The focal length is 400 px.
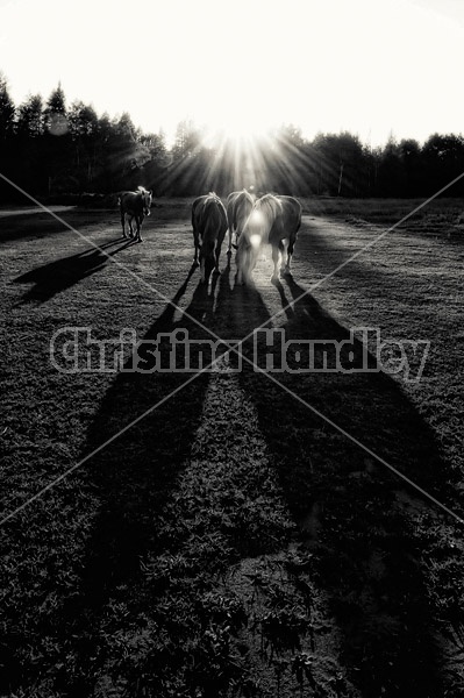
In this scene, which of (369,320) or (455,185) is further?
(455,185)

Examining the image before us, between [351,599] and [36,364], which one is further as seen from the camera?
[36,364]

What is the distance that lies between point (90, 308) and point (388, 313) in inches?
244

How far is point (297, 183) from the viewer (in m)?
58.1

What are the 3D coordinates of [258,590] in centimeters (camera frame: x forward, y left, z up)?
(268, -18, -162)

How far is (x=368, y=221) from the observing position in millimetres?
25516

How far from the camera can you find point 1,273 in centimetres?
1073

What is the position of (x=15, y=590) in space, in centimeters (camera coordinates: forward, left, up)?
(261, 142, -158)

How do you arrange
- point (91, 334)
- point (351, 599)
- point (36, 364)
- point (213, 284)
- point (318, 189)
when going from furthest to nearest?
point (318, 189), point (213, 284), point (91, 334), point (36, 364), point (351, 599)

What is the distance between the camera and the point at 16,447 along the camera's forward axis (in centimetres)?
402

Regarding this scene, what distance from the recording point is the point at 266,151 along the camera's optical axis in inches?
2453

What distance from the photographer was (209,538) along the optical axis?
3.07 metres

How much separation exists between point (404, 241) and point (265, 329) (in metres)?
13.5

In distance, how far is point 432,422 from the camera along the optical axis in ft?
14.9

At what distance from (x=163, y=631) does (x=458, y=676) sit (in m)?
1.68

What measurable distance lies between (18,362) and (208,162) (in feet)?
195

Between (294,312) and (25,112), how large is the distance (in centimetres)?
7448

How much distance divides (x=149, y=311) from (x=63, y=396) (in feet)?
11.2

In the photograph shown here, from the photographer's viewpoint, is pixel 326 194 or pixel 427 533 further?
pixel 326 194

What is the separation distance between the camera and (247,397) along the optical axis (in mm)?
5035

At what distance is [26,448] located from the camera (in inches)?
158

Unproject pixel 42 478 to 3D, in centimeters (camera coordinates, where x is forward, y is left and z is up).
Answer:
(362, 172, -117)

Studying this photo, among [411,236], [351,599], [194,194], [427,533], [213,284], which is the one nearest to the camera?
[351,599]
